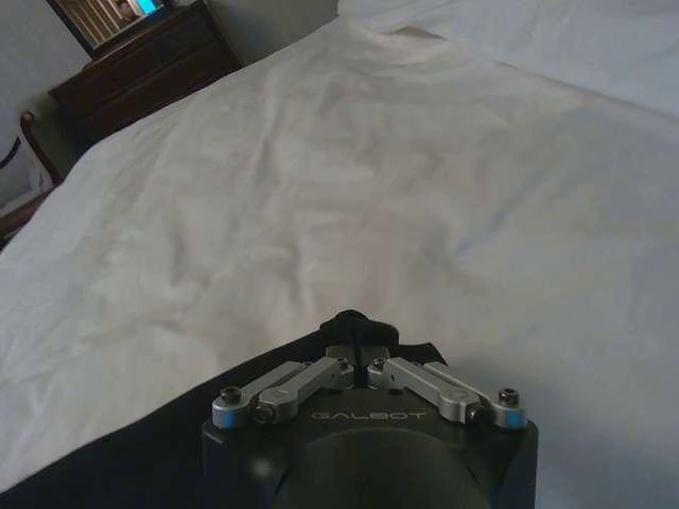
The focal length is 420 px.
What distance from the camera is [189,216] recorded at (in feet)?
1.930

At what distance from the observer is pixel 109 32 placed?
9.296 ft

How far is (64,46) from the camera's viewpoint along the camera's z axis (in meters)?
2.847

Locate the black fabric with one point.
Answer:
(128, 467)

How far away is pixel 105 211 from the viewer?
769mm

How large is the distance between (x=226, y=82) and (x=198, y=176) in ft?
2.404

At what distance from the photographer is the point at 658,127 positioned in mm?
299

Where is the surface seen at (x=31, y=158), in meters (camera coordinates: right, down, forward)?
(-1.985, -0.651, 2.691)

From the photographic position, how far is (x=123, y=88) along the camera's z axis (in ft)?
8.668

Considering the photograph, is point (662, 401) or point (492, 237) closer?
point (662, 401)

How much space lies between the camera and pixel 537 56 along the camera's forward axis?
0.416m

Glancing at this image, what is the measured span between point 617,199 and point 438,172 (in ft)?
0.526

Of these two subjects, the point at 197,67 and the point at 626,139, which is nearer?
the point at 626,139

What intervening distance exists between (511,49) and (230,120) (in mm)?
590

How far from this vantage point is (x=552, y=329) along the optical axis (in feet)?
0.760

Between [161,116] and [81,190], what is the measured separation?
1.413 feet

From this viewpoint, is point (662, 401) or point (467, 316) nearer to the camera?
point (662, 401)

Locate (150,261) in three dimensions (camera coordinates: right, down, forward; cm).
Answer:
(-24.2, 0.5, 54.2)
